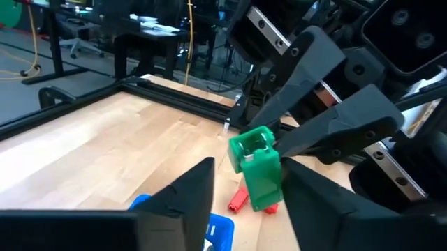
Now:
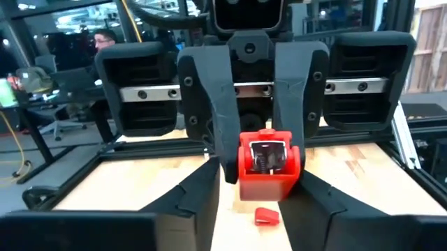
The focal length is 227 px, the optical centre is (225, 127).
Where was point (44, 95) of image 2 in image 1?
[77, 7]
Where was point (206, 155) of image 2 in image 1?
[226, 124]
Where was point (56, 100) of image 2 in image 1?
[87, 17]
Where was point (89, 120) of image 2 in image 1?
[107, 51]
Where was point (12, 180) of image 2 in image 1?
[18, 77]
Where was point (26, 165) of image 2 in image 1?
[35, 69]
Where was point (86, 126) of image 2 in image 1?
[104, 55]
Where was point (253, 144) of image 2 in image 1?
moved
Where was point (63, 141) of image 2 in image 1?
[77, 60]
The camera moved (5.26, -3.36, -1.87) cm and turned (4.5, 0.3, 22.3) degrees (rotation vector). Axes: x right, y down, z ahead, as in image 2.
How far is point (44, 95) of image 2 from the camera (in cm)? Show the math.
In image 1: (77, 7)
Lens distortion: small
Corrected for the turn = (77, 7) rotated by (-4.5, -0.3, -22.3) degrees = (49, 91)
Parallax in x = 49 - 44 = 5 px, too small to triangulate
Depth ≈ 199.6 cm
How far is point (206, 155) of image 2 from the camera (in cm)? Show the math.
In image 1: (226, 124)
Lens distortion: small
Corrected for the turn = (226, 124) rotated by (-4.5, -0.3, -22.3) degrees = (227, 141)
Parallax in x = 227 - 206 = 21 px
Pixels from centre = 227 - 225 = 2 px
Depth = (focal length × move right - pixels from centre × move ahead) / parallax = (227 × 5.26 - 2 × (-1.87)) / 21 = (1194.02 - (-3.74)) / 21 = 1197.76 / 21 = 57.0 cm
